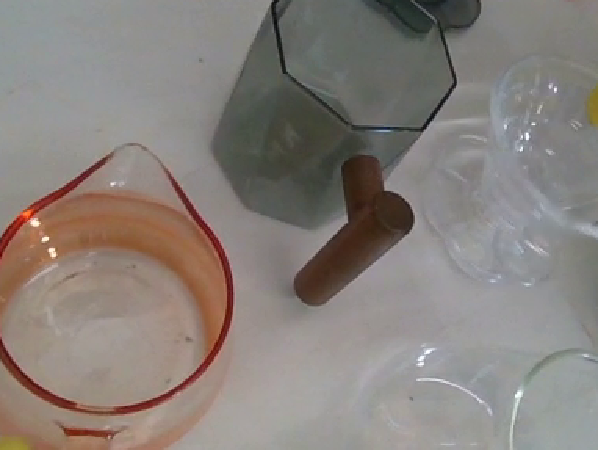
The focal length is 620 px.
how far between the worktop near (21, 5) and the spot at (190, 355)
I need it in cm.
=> 19.3 cm
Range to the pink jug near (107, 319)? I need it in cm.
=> 27.3 cm
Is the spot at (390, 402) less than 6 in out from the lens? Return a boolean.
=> false
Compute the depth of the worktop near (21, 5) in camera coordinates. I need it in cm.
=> 31.4 cm
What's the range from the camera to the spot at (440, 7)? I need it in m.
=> 0.399 m
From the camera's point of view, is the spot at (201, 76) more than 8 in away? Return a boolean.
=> true
